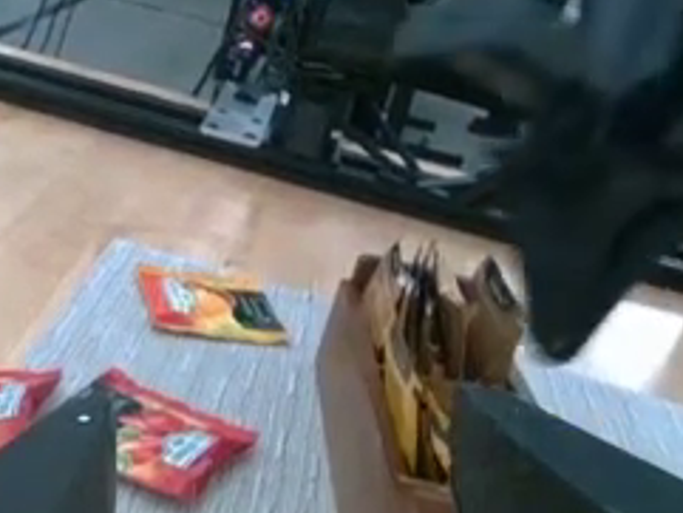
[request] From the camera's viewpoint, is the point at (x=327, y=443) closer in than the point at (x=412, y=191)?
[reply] Yes
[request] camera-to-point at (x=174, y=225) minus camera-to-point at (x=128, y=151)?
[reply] Roughly -91 millimeters.
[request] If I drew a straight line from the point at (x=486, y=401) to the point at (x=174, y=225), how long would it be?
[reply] My estimate is 472 millimeters.
